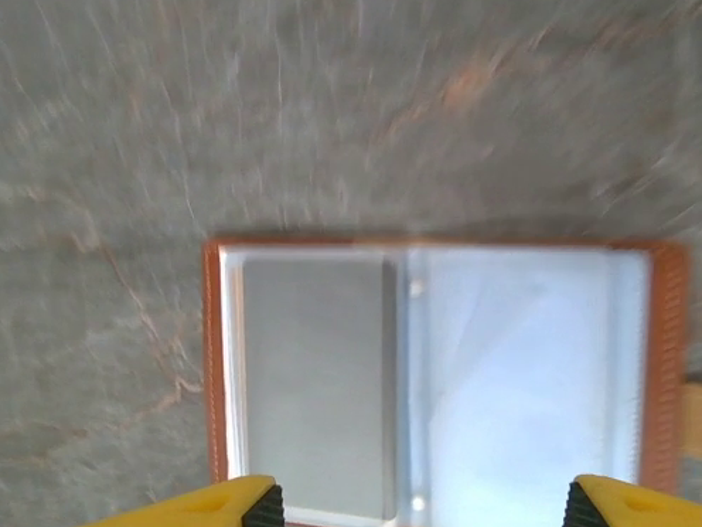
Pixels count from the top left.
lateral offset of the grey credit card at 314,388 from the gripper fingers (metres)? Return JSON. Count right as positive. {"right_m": -0.036}
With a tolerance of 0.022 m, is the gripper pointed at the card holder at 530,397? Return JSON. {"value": false}
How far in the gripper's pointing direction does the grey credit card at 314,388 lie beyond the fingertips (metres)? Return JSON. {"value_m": 0.084}
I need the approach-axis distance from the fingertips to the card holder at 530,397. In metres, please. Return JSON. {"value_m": 0.067}
